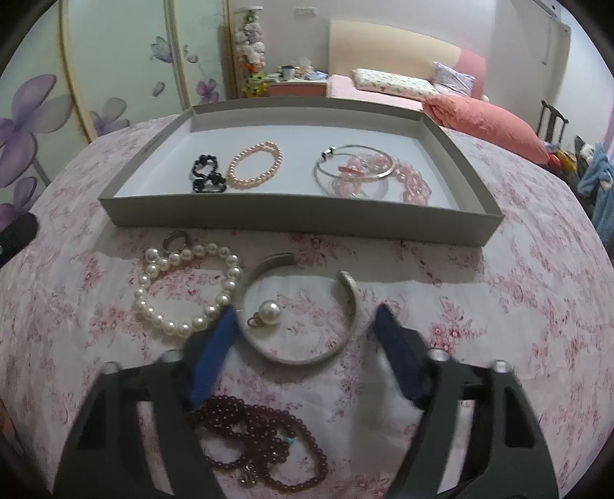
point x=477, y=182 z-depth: 15.7 centimeters
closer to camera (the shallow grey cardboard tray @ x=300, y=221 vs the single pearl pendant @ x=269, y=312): the single pearl pendant
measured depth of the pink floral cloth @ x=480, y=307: 12.1 centimeters
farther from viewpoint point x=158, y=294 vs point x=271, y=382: point x=158, y=294
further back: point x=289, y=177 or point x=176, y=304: point x=289, y=177
